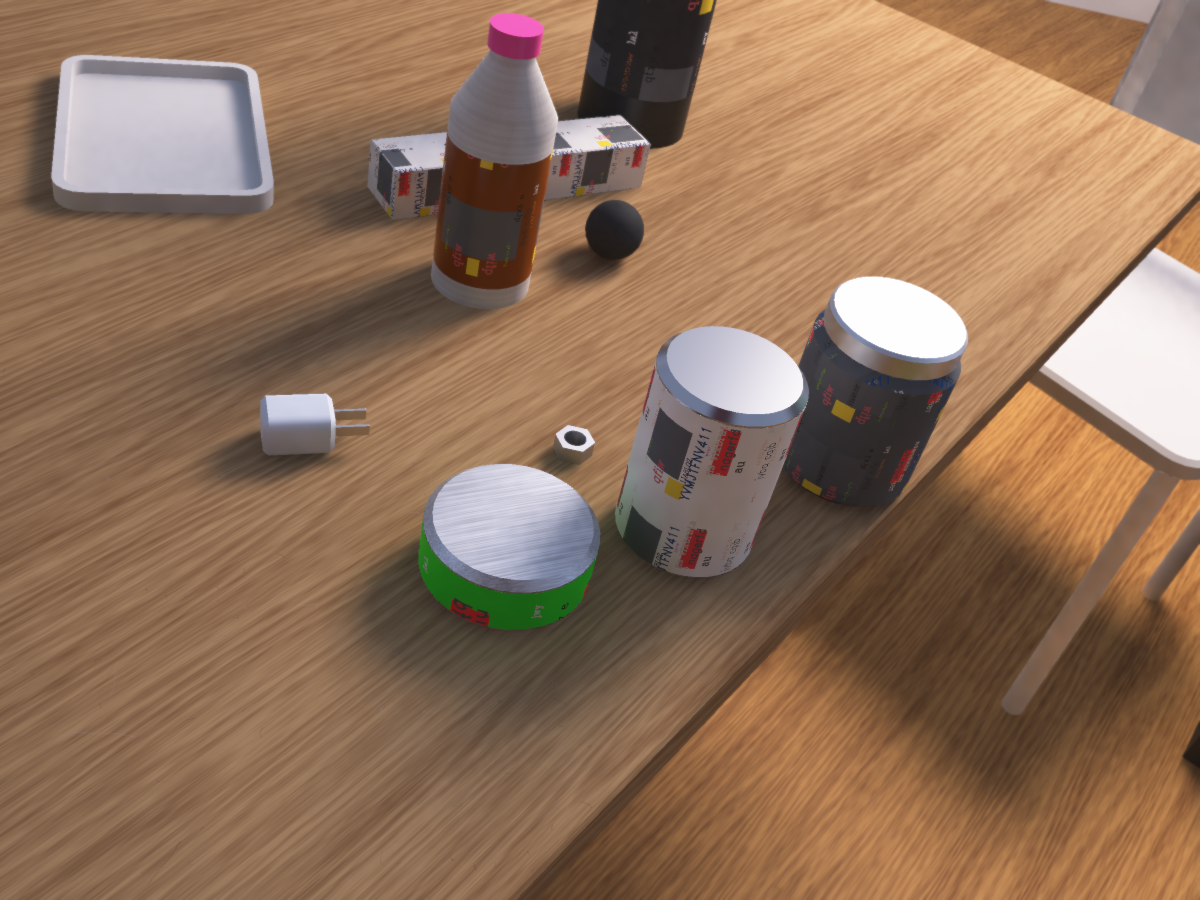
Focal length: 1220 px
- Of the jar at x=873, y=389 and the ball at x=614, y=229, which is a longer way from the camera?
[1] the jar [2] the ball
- 2
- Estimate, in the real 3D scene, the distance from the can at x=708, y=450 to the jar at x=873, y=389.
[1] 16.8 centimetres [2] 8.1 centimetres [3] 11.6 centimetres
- 3
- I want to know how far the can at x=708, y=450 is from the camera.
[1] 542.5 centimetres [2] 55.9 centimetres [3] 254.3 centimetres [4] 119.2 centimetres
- 2
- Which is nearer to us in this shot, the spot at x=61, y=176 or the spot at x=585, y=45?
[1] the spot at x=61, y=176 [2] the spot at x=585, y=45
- 1
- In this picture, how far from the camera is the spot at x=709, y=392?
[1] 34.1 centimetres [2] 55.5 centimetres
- 2
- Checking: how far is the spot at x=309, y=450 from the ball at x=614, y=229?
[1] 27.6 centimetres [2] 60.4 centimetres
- 1
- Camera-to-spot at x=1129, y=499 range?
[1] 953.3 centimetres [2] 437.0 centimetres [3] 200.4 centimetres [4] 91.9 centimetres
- 3
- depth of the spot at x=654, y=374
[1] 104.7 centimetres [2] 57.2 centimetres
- 2
